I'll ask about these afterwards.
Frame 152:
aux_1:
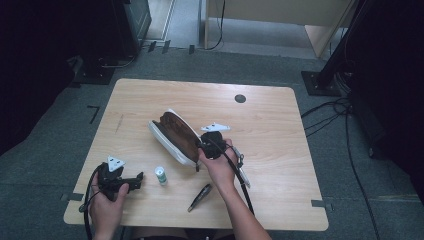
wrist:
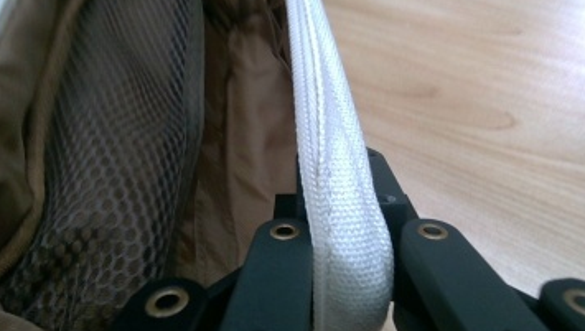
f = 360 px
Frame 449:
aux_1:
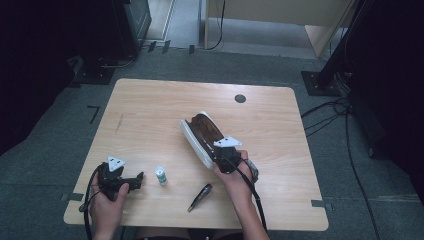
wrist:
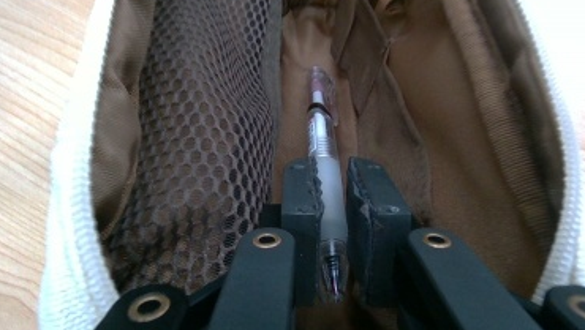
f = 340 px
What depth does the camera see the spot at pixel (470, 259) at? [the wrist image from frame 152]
It's roughly 6.3 cm from the lens.
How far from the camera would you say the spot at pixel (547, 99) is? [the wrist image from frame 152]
Depth: 17.6 cm.
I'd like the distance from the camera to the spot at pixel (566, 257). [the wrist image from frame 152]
Approximately 14.2 cm.
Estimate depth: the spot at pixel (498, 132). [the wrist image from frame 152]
That's 17.4 cm.
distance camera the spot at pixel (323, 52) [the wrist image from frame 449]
Depth: 21.1 cm.
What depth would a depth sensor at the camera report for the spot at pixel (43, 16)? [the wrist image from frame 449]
That's 23.3 cm.
